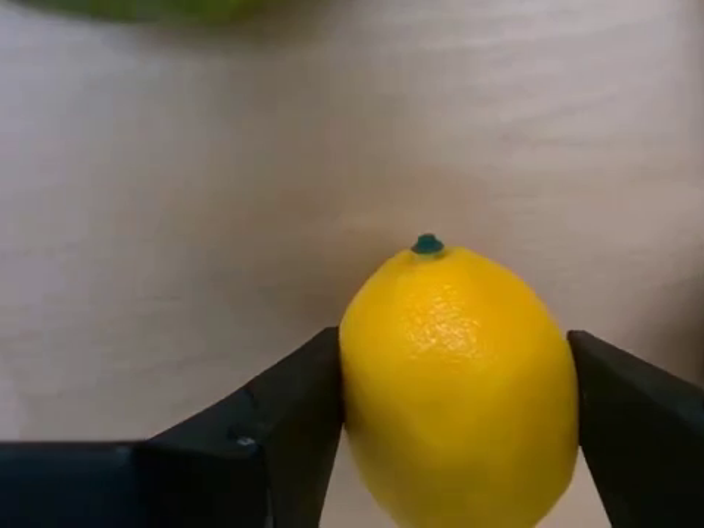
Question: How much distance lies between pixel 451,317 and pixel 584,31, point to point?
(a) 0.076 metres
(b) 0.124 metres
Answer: a

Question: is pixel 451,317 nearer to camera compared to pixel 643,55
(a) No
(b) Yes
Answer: b

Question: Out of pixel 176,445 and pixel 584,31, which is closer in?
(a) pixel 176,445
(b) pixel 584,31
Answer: a

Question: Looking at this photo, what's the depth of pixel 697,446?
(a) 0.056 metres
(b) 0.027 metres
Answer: a

